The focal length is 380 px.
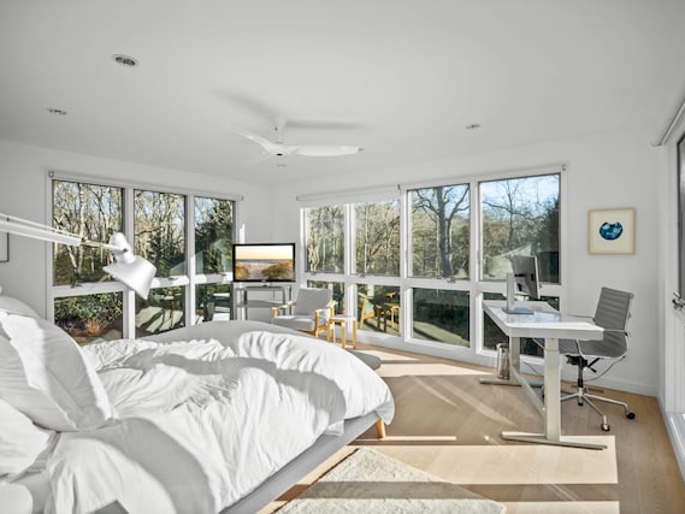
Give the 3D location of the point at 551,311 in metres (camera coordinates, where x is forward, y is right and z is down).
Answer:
(3.36, 1.85, 0.48)

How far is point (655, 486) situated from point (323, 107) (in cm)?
321

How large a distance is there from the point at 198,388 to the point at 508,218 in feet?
11.9

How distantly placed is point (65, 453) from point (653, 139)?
4.05 meters

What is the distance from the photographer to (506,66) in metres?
2.31

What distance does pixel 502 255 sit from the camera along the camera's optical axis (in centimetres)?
429

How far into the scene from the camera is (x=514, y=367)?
11.9 feet

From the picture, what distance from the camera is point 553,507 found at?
1.98 m

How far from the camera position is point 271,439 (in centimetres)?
174

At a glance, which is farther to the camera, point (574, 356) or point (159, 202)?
point (159, 202)

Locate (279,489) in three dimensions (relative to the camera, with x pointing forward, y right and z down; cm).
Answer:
(182, -30, 110)

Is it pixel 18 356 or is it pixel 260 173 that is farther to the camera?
pixel 260 173

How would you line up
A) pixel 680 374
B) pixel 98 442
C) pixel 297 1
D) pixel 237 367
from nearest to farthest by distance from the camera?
pixel 98 442 → pixel 297 1 → pixel 237 367 → pixel 680 374

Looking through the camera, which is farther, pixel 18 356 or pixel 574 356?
pixel 574 356

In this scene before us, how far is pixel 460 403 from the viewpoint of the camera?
10.8 ft

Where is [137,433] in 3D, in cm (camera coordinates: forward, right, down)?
(145, -77, 67)

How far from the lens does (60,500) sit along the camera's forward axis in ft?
3.96

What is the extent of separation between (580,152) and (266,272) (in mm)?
4162

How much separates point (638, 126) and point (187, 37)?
375cm

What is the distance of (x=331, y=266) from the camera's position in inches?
231

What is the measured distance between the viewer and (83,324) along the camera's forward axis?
447 cm

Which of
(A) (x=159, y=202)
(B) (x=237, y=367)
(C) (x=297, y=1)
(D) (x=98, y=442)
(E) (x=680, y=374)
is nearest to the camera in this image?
(D) (x=98, y=442)

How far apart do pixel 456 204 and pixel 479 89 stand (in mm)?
2086
